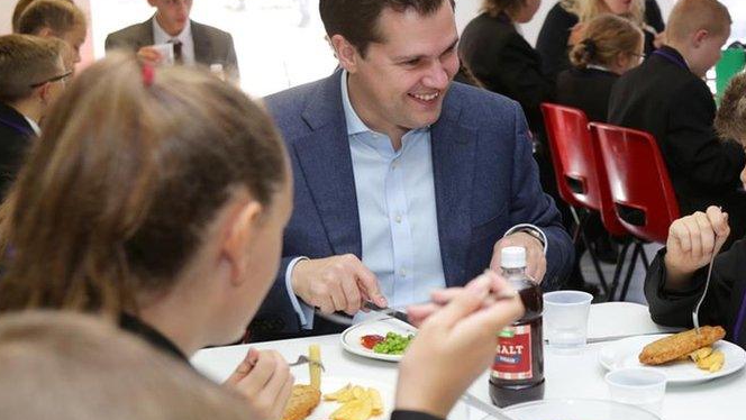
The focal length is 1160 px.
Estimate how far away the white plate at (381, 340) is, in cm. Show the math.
Endpoints: (340, 334), (408, 347)
Physical size: about 12.9 cm
Size in pixels = sqrt((408 - 340)^2 + (347 - 334)^2) = 69 px
Depth = focal length * physical size / size in pixels = 1160 * 12.9 / 69 = 216.9 cm
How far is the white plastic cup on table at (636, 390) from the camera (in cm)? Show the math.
Endpoints: (605, 376), (665, 394)
Physical size: about 9.1 cm
Size in pixels = sqrt((665 - 605)^2 + (394 - 376)^2) = 63 px
Depth = focal length * physical size / size in pixels = 1160 * 9.1 / 63 = 167.6 cm
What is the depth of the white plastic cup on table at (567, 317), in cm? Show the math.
Endpoints: (566, 290), (566, 352)
Physical size: about 11.0 cm
Size in pixels = 352 - 290 = 62 px
Depth = focal length * physical size / size in pixels = 1160 * 11.0 / 62 = 205.8 cm
